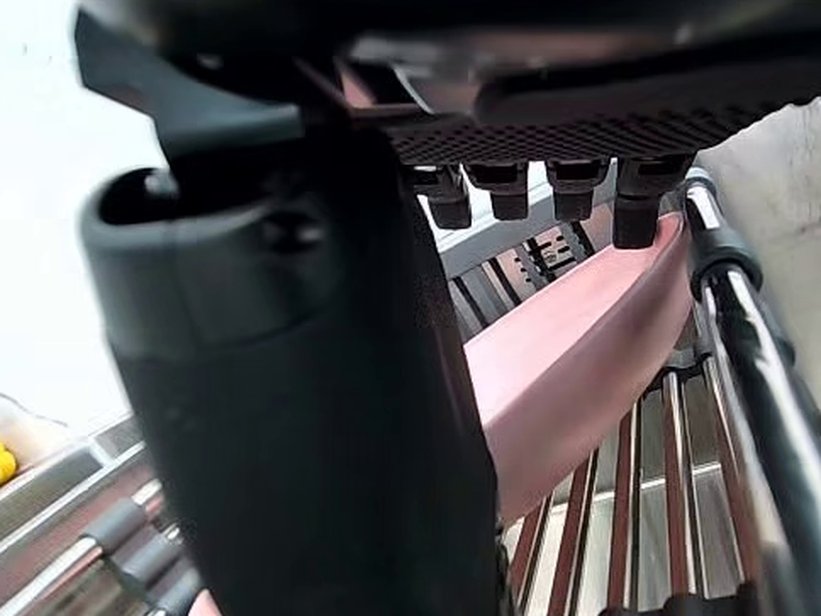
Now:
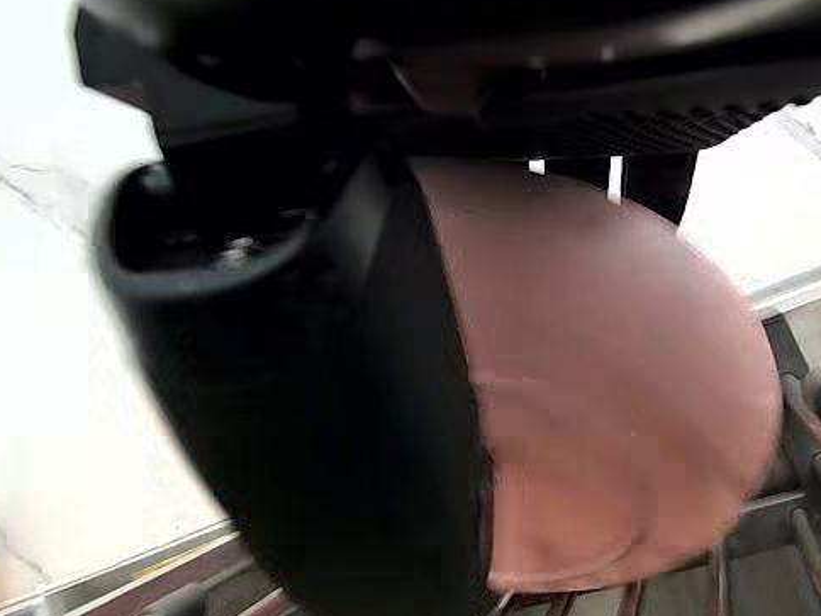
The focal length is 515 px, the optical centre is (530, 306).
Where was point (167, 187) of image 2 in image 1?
on the gripper
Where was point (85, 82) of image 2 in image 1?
on the gripper
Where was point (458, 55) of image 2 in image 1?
on the gripper
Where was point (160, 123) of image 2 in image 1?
on the gripper
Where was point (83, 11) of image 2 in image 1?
on the gripper
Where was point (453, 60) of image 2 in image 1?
on the gripper
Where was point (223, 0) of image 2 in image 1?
on the gripper
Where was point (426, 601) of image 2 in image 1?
on the gripper
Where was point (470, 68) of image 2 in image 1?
on the gripper
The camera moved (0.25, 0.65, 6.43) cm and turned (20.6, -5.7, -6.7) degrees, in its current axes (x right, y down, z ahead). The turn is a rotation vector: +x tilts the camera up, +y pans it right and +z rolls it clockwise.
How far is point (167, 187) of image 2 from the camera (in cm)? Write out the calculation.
Same point in image 1: it moves with the camera, so can't triangulate
Estimated depth ≈ 5.2 cm
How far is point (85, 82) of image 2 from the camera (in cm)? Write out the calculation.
Same point in image 1: it moves with the camera, so can't triangulate
Estimated depth ≈ 5.3 cm
